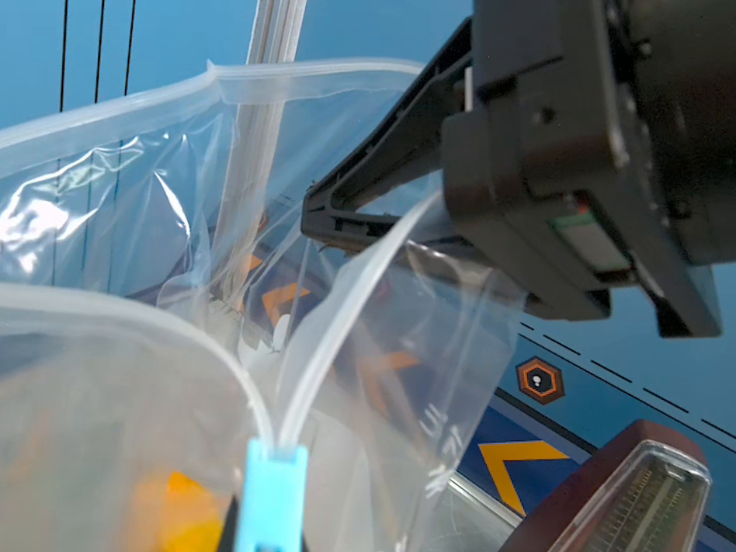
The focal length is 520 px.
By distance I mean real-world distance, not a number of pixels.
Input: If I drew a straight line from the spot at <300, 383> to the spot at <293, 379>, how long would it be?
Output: 0.3 centimeters
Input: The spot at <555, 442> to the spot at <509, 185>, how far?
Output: 56.8 centimeters
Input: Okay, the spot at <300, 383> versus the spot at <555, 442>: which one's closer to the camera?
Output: The spot at <300, 383>
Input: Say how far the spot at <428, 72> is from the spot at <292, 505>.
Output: 11.4 centimeters
